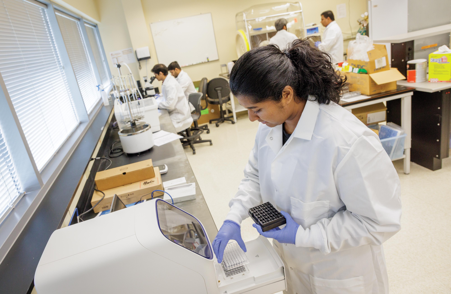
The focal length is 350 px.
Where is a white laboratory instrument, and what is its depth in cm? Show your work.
Pixel: (130, 114)
Edges: (118, 64), (139, 151)
Size in pixels = √((139 − 118)² + (151 − 64)²) = 89 px
Real size ≈ 67.3 cm
Distance from the camera = focal length × real size ÷ size in pixels = 350 × 67.3 ÷ 89 = 264.7 cm
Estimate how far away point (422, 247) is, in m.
2.177
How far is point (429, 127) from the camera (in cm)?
292.0
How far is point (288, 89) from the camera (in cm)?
127.8
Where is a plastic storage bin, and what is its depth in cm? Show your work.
Pixel: (392, 144)
Edges: (374, 124), (403, 155)
Size in pixels = √((403 − 374)² + (155 − 124)²) = 42 px
Real size ≈ 35.2 cm
Distance from the camera = focal length × real size ÷ size in pixels = 350 × 35.2 ÷ 42 = 293.3 cm
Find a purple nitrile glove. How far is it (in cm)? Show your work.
Pixel: (282, 232)
Edges: (258, 232), (297, 230)
Size in pixels = √((297 − 258)² + (232 − 230)²) = 39 px
Real size ≈ 15.0 cm
Distance from the camera = focal length × real size ÷ size in pixels = 350 × 15.0 ÷ 39 = 134.6 cm
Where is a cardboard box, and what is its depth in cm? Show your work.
Pixel: (129, 192)
Edges: (91, 204), (161, 181)
Size in pixels = √((161 − 91)² + (204 − 181)²) = 74 px
Real size ≈ 39.1 cm
Distance from the camera = focal length × real size ÷ size in pixels = 350 × 39.1 ÷ 74 = 184.9 cm
